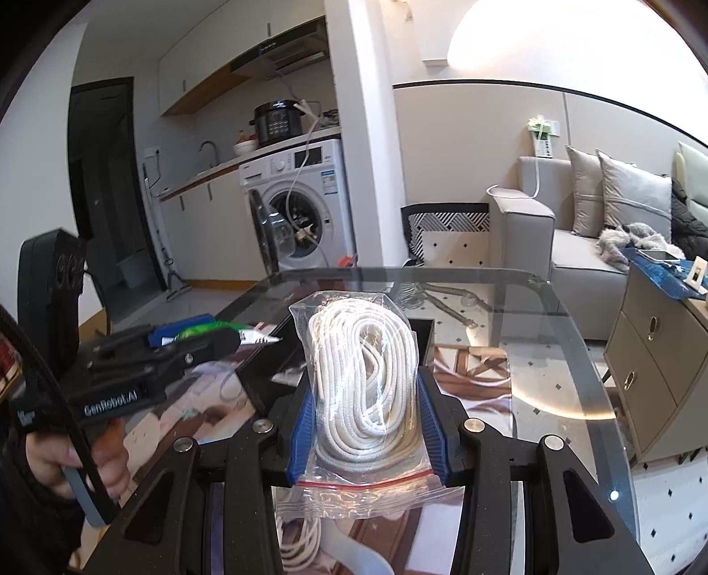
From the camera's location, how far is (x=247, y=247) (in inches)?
66.64

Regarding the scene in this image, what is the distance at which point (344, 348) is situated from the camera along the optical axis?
113mm

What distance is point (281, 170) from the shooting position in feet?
4.026

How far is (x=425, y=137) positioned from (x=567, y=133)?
0.879 metres

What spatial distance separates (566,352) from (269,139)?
5.046 ft

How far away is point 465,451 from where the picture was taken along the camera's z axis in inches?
2.55

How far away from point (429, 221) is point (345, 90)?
934 mm

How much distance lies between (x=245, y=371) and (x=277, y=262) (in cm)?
89.2

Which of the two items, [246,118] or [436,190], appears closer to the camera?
[436,190]

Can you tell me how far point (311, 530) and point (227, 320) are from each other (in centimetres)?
44.8

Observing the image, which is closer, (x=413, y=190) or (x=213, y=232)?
(x=413, y=190)

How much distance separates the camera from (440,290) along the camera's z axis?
0.536m

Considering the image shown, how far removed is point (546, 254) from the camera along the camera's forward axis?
0.754 meters

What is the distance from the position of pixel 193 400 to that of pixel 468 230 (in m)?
1.626

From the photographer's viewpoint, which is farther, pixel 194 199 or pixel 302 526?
pixel 194 199

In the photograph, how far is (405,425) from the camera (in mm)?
101

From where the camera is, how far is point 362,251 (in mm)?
1318

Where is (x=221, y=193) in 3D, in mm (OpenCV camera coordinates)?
(-864, -623, 1568)

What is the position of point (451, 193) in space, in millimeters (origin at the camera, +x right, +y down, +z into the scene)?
(580, -575, 1511)

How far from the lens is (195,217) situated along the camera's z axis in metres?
1.777

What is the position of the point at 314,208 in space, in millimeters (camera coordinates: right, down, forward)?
(-191, -380, 1266)

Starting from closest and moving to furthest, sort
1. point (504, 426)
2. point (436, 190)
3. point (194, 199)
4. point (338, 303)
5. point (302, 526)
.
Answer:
point (338, 303)
point (302, 526)
point (504, 426)
point (436, 190)
point (194, 199)

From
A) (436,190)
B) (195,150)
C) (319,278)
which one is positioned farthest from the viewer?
(195,150)
